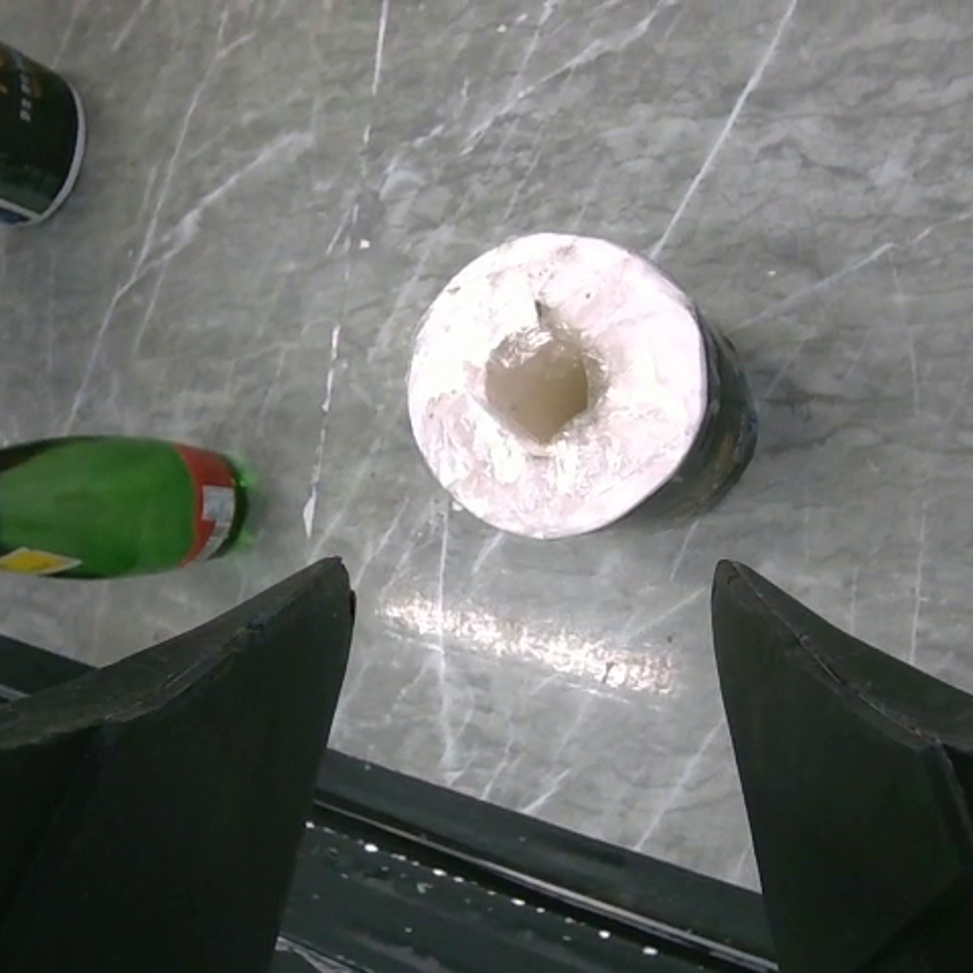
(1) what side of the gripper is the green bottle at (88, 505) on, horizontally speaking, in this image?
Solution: left
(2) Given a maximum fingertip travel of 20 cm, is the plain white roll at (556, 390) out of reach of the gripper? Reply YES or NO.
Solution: NO
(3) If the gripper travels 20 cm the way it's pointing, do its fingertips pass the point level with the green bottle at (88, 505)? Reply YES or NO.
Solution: YES
